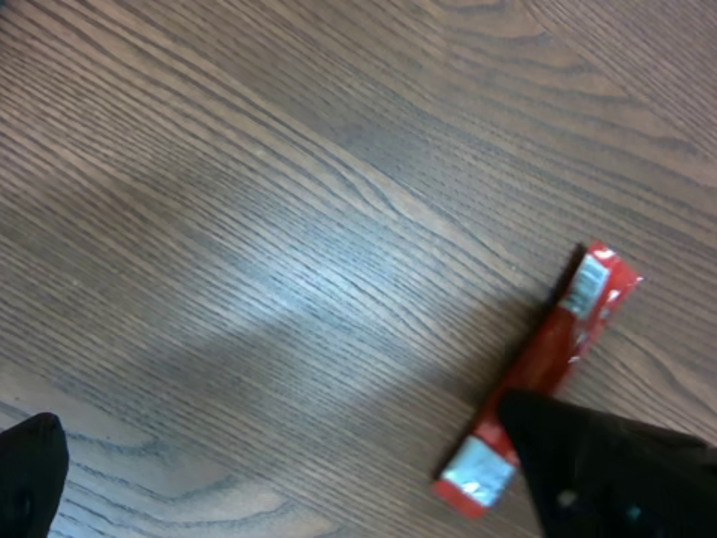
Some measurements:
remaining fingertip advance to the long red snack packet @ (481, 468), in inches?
about 4.2 in

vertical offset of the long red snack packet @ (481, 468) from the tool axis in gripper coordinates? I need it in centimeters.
down 12.8 cm

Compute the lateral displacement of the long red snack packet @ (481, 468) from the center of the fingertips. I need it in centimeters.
right 8.6 cm

